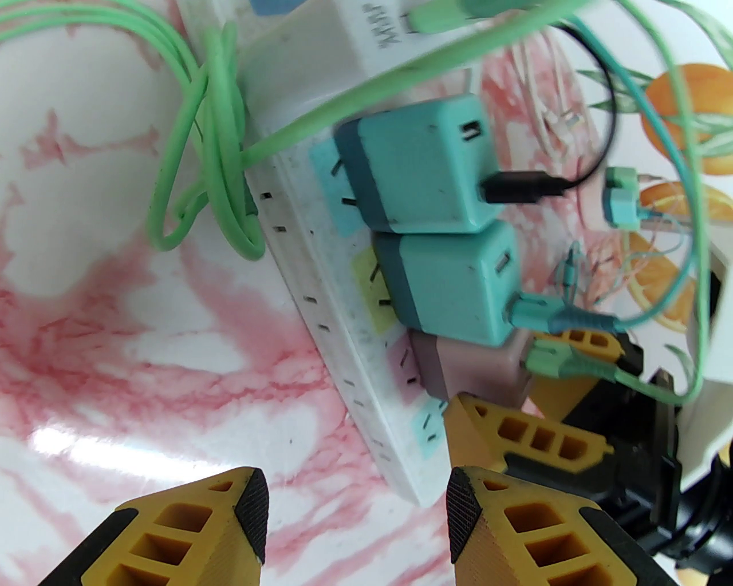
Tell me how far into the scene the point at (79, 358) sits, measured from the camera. 10.2 centimeters
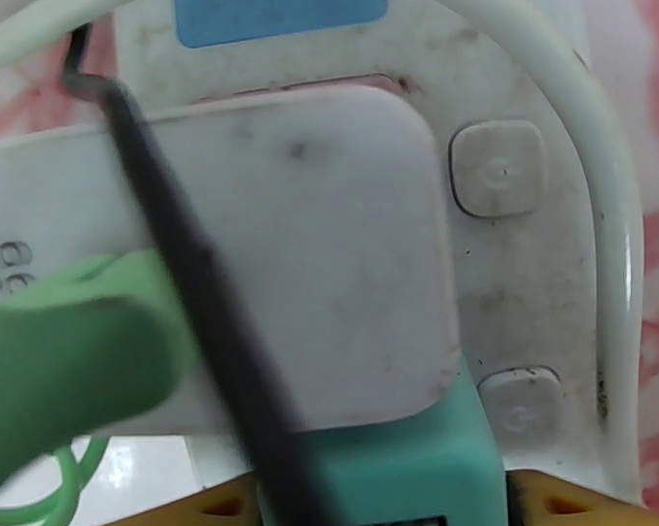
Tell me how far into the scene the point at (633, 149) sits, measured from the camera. 12.7 centimeters
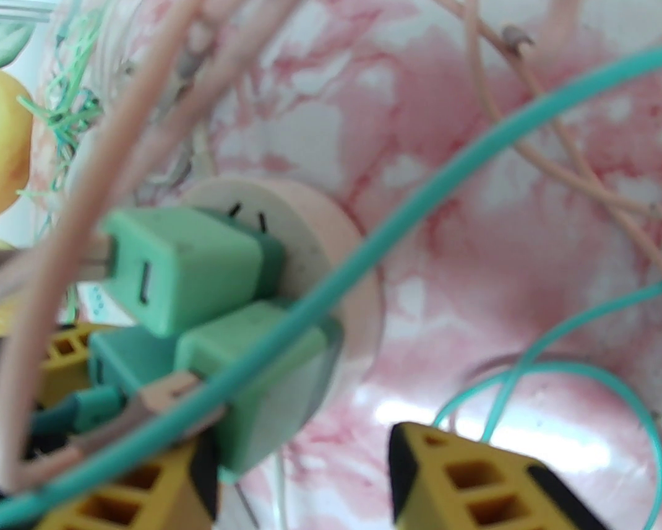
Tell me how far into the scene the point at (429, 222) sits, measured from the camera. 13.2 centimeters
